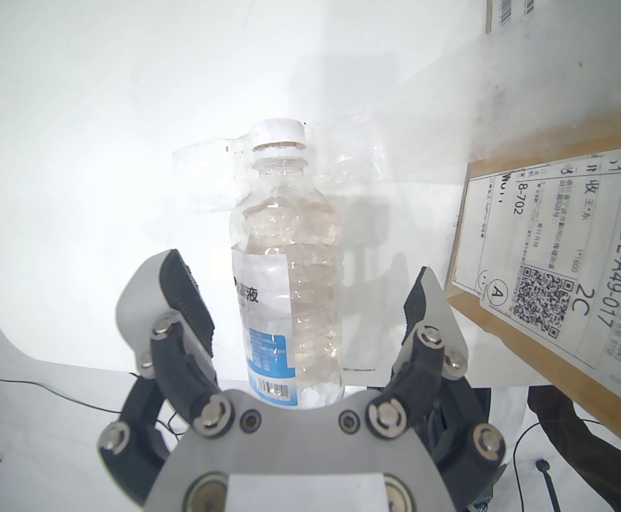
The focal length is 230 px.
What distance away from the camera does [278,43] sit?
0.466 ft

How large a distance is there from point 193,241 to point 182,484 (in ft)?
0.513

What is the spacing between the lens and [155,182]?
167 mm

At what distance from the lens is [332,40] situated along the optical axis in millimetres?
141

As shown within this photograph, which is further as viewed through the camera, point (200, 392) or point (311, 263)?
point (311, 263)

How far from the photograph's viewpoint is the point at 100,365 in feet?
0.696

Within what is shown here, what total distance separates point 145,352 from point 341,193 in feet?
0.472

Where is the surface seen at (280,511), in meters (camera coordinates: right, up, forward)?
(-0.004, -0.049, 0.041)

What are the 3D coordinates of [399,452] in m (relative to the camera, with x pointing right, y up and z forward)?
(0.023, -0.046, 0.052)

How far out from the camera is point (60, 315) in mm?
199

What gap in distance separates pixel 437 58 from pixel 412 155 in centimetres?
6.3

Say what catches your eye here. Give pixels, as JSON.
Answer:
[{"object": "clear water bottle", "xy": [286, 292]}]

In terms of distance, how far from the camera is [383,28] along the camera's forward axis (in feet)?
0.452

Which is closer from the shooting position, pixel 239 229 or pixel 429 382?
pixel 429 382

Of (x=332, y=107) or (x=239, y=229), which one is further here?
(x=332, y=107)

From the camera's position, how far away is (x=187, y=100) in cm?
15.2

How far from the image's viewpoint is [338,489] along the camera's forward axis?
44 millimetres

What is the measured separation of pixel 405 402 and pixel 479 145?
0.176 metres
